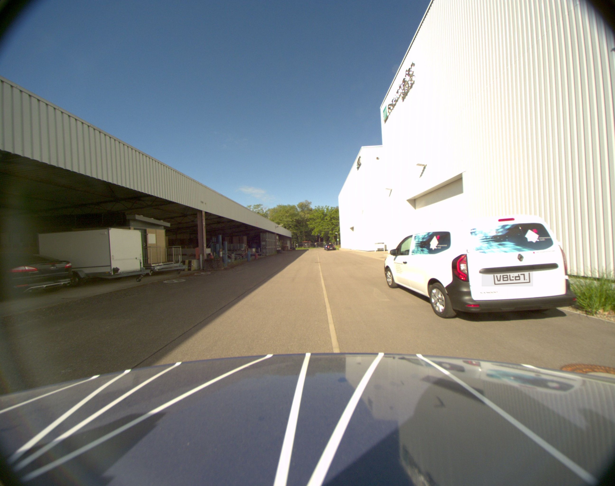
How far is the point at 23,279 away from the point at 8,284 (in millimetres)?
286

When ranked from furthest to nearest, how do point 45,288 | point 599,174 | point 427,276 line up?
1. point 45,288
2. point 599,174
3. point 427,276

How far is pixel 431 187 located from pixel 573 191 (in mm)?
7268

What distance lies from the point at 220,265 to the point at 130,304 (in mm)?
7519

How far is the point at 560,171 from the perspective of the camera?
20.1 ft

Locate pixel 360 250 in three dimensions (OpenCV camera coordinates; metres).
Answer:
(8.38, 0.87, 34.81)

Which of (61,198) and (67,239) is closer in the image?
(67,239)

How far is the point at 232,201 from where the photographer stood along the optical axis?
1919cm

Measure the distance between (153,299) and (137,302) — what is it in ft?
1.57

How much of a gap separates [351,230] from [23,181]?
1588 inches

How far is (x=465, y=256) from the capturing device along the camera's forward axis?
134 inches

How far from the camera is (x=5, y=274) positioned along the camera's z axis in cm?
626

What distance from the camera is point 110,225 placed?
10816mm

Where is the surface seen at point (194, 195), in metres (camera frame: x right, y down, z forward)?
(-6.94, -3.03, 13.09)

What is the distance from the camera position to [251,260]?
22624mm

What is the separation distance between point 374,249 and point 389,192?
36.5ft

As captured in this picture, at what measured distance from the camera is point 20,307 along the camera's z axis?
6.37 meters

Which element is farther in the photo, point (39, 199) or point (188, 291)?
point (39, 199)

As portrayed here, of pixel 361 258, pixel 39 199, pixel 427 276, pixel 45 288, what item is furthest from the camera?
pixel 361 258

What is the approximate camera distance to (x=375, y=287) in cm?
784

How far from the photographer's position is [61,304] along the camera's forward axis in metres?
6.48

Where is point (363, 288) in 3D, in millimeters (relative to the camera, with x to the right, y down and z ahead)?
(1944, 1545, 7690)

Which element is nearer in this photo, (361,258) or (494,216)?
(494,216)
